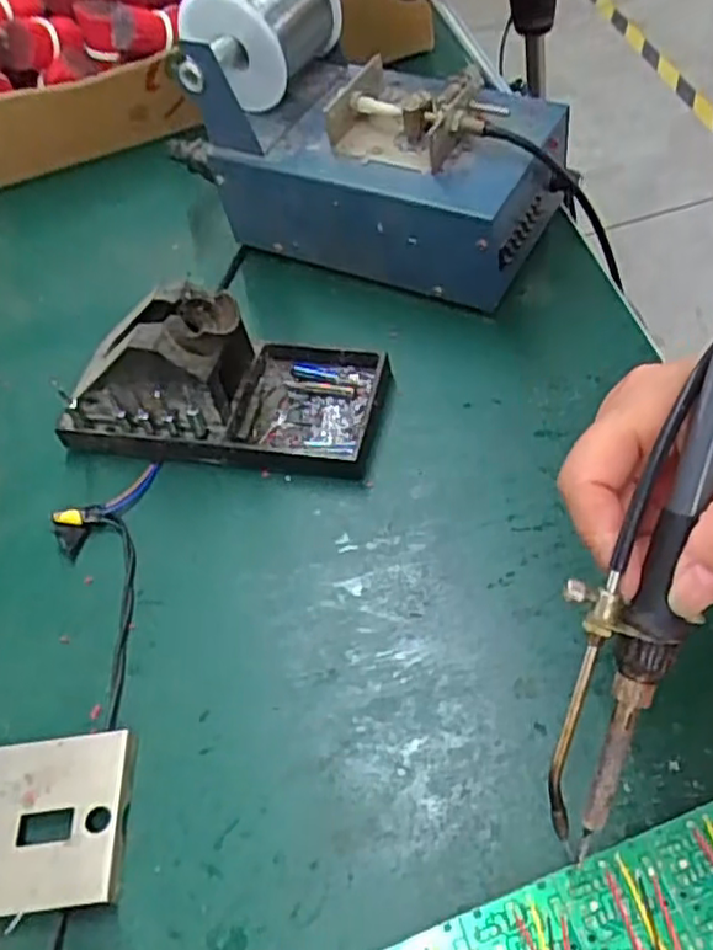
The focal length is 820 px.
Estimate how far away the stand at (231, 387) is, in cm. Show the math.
Opposite edges: (87, 366), (383, 409)
Actual size: about 15.1 cm
Apparent size = sqrt((383 - 87)^2 + (409 - 366)^2) = 299 px
Distance from the camera = focal length * actual size / apparent size = 820 * 15.1 / 299 = 41.4 cm
